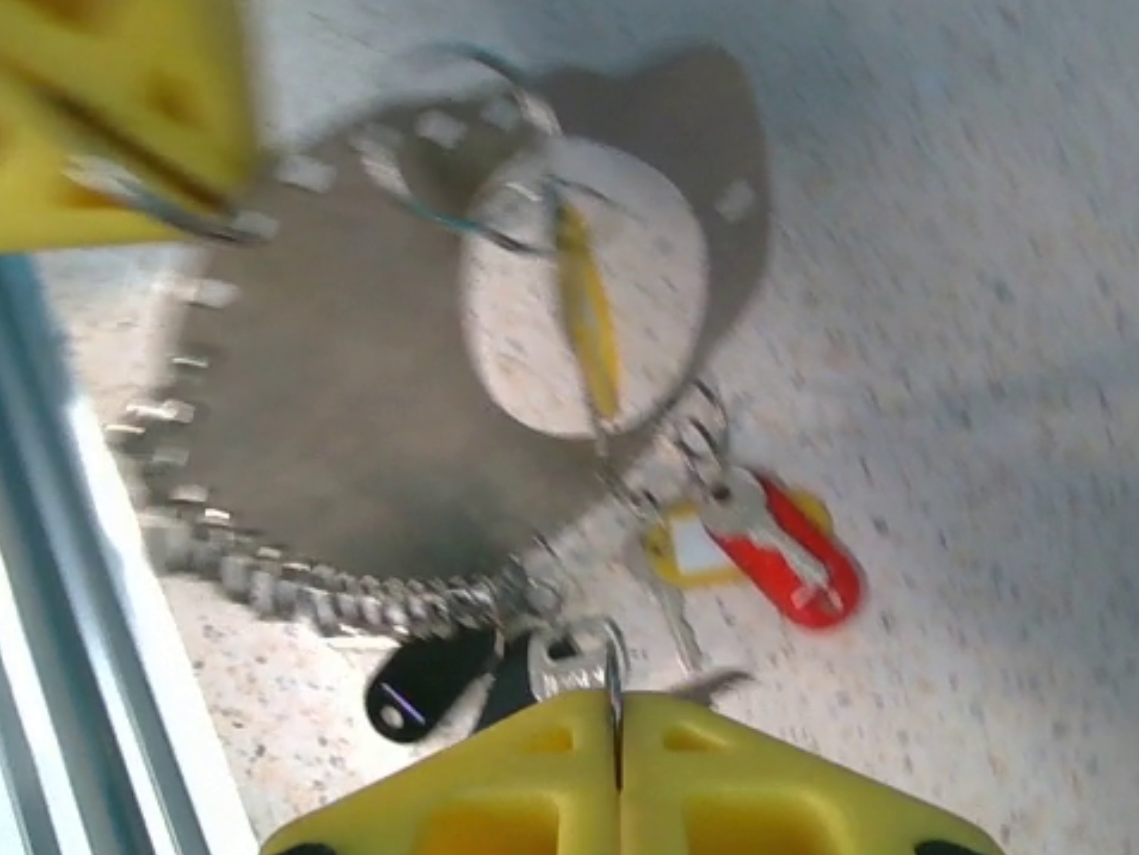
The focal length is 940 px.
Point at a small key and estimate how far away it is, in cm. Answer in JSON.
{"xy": [798, 562], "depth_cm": 23.9}
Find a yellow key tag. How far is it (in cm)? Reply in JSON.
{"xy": [681, 550], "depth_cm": 25.1}
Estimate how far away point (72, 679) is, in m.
0.28
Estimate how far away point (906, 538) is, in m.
0.24
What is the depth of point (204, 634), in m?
0.28
